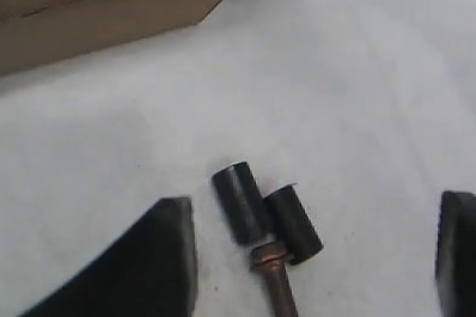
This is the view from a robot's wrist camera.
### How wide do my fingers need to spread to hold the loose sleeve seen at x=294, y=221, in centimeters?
1.7 centimeters

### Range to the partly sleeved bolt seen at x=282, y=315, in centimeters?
26.6 centimeters

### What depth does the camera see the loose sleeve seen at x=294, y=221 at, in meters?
0.283 meters

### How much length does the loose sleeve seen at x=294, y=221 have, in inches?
1.4 inches

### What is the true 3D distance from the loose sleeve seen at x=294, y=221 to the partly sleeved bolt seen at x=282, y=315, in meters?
0.041 meters

